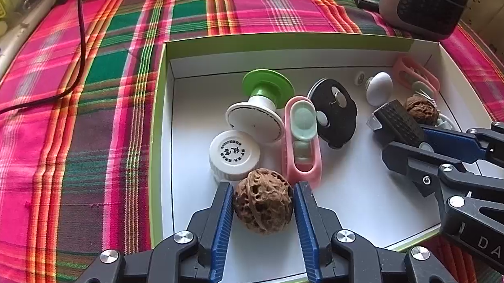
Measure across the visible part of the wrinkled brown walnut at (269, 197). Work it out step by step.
Real size: about 2.8 cm
Edge pixels: (243, 222), (287, 181)
Size in pixels = sqrt((287 - 243)^2 + (222 - 181)^2) = 60 px
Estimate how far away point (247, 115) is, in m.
0.130
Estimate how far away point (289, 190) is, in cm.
11.2
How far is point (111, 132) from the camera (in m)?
0.148
